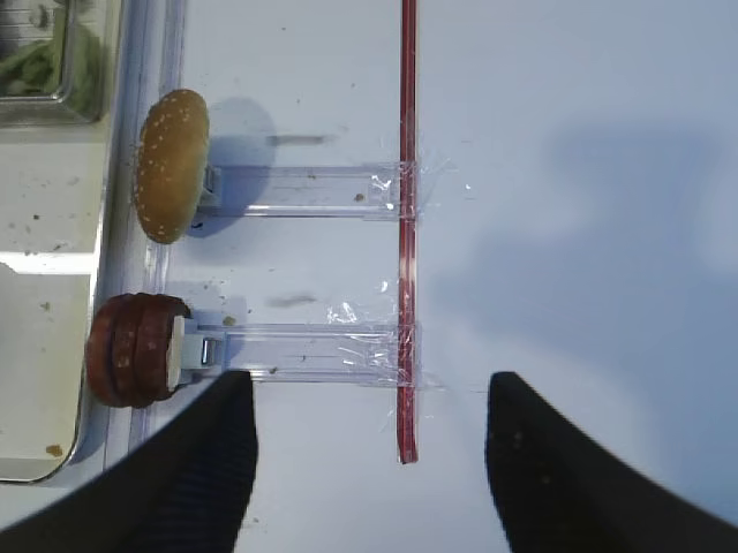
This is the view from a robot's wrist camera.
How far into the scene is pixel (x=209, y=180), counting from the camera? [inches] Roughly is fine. 14 inches.
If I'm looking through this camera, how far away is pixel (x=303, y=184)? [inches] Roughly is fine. It's 15 inches away.
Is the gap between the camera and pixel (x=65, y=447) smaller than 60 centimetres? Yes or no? Yes
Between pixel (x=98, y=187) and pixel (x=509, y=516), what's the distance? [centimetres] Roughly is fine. Approximately 38 centimetres.
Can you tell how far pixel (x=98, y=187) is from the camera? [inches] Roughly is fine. Roughly 15 inches from the viewpoint.
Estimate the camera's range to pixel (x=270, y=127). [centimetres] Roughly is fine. Roughly 39 centimetres.
